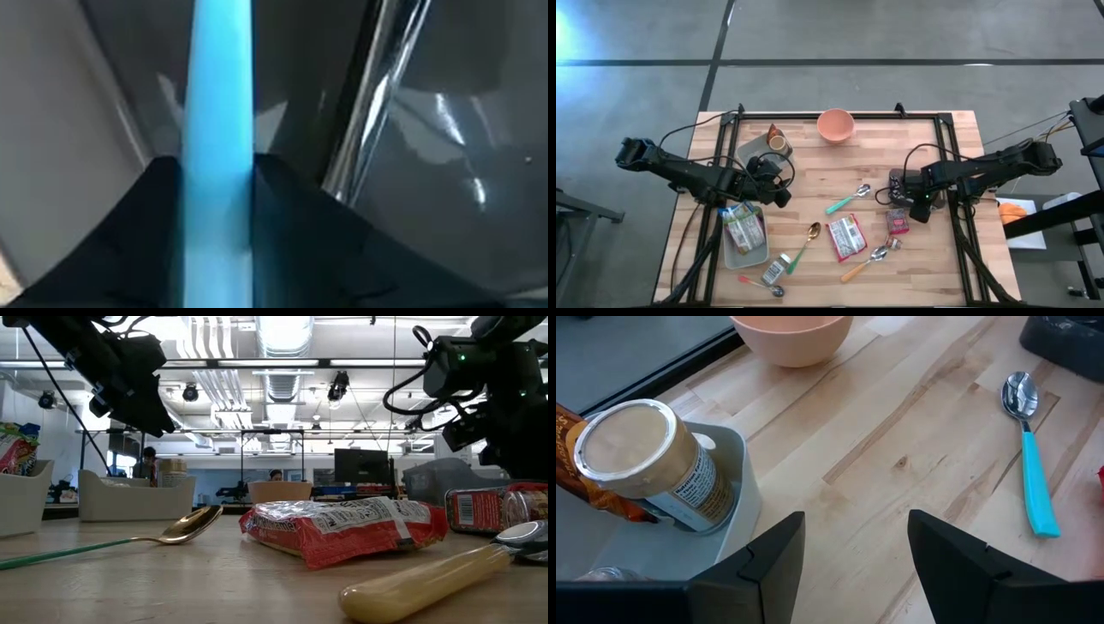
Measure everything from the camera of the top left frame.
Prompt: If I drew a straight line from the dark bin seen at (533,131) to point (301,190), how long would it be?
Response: 7.2 cm.

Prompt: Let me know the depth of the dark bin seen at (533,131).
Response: 13.9 cm.

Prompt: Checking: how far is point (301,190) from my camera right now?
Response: 9.1 cm.

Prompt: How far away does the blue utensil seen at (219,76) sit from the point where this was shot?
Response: 9.8 cm.

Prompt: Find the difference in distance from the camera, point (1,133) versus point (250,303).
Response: 2.7 cm.

